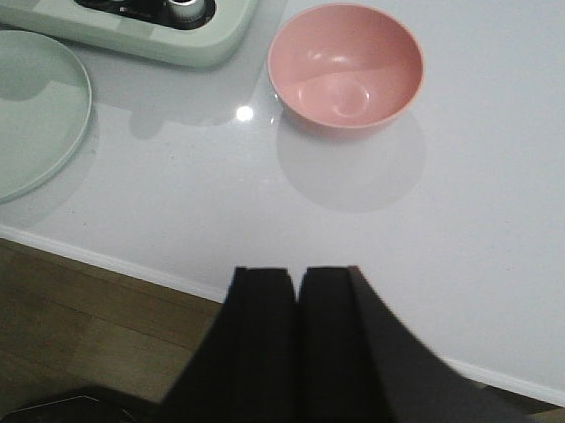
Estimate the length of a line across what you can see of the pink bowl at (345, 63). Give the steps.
Real size ≈ 13.2 cm
Edge pixels: (268, 66), (423, 66)
Size in the image = 423 − 268 = 155 px
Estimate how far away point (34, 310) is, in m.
1.130
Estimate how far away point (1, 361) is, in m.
1.082
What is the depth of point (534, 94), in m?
0.477
